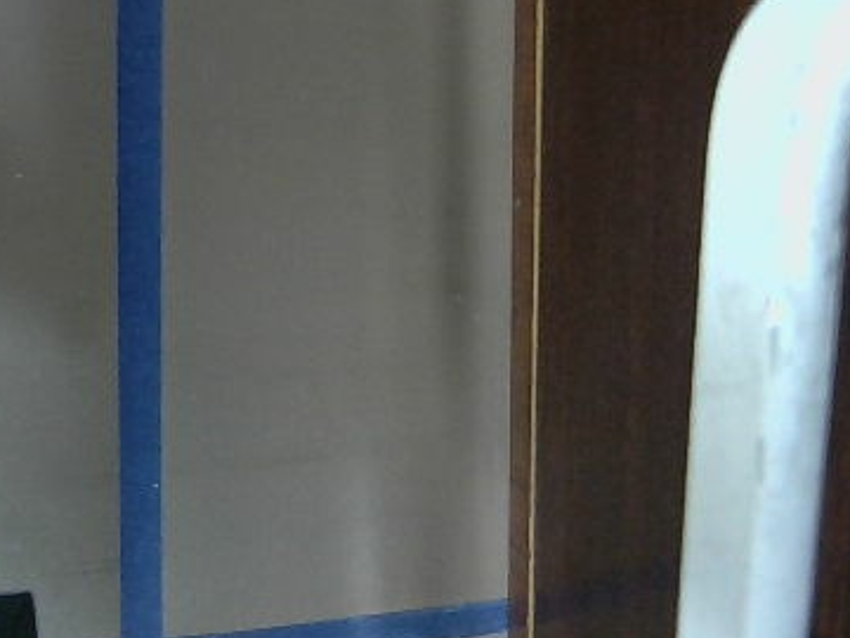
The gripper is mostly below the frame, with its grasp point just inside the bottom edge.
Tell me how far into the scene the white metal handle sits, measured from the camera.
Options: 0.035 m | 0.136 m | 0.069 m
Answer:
0.136 m
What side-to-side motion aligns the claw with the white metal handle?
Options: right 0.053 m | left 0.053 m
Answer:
right 0.053 m
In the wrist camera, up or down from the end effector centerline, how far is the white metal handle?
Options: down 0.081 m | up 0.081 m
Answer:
up 0.081 m
